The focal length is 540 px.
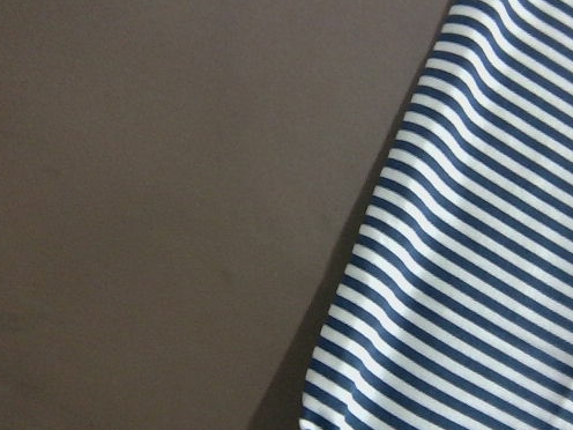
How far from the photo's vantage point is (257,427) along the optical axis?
0.546 ft

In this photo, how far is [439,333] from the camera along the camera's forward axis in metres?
0.173

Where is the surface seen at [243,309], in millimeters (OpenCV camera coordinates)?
(-13, 29, 168)

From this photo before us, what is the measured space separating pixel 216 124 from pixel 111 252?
0.052 m

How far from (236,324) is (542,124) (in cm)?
12.1

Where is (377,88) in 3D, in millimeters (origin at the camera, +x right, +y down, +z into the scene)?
(29, -41, 173)

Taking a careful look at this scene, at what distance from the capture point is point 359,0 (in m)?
0.175

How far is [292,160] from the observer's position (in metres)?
0.171

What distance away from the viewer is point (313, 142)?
17.2cm

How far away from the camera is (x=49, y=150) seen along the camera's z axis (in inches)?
6.66

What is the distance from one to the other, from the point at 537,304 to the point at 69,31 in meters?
0.175

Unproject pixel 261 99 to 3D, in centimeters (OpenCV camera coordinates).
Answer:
(-0.8, -3.7, 17.2)

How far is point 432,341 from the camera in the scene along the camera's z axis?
172mm

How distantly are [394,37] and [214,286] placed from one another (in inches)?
3.90

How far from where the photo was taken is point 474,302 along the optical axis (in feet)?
0.571

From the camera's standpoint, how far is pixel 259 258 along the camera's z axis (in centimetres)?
17.0

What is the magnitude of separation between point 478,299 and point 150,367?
106mm
